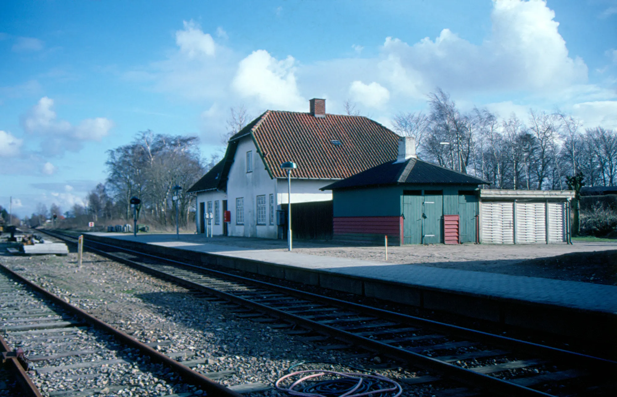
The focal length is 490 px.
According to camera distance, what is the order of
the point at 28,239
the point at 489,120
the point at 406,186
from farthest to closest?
the point at 489,120, the point at 28,239, the point at 406,186

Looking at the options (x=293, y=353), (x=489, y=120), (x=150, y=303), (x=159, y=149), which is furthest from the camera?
(x=159, y=149)

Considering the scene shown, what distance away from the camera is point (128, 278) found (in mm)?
13883

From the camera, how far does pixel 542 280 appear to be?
9.85 meters

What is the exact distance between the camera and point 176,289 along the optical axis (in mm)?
11461

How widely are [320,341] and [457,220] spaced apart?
15.6m

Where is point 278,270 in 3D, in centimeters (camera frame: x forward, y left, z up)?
(1382, 85, -201)

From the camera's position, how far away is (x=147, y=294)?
1094 cm

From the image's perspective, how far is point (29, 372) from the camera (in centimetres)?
533

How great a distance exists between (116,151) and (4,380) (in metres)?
61.5

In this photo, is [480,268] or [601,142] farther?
[601,142]

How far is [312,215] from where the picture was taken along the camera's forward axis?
83.5 ft

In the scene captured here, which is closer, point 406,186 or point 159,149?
point 406,186

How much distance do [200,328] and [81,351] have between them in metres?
1.75

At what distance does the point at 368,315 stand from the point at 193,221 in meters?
45.2

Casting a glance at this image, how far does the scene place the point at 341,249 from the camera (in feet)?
62.7

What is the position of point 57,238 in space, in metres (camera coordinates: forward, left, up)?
(40.84, 20.85, -3.29)

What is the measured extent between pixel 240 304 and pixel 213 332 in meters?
2.16

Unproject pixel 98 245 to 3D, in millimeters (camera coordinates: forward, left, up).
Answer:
(29594, 12641, -2810)

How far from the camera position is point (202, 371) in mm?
5320

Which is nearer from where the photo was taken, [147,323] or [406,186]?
[147,323]

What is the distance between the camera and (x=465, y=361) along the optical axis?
5766 mm

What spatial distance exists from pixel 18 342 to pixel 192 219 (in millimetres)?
45791
